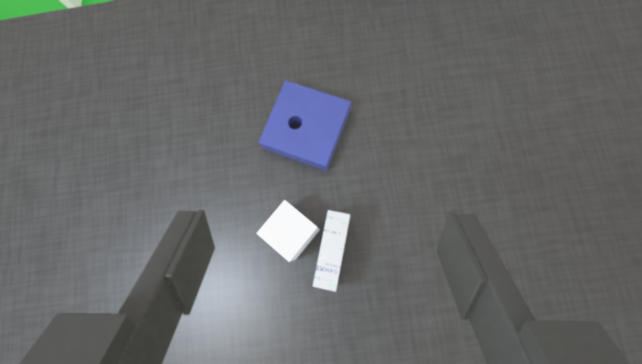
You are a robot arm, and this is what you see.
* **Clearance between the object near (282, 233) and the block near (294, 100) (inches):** 2.2 inches
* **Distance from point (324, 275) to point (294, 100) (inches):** 8.5 inches
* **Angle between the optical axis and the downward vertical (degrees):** 12 deg
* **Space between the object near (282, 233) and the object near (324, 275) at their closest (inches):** 0.3 inches
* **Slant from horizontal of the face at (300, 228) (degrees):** 0 deg
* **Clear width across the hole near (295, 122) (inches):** 0.7 inches
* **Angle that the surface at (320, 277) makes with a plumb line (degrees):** 90 deg
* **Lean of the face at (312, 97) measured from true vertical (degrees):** 90 deg
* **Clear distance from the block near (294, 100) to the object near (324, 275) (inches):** 2.2 inches
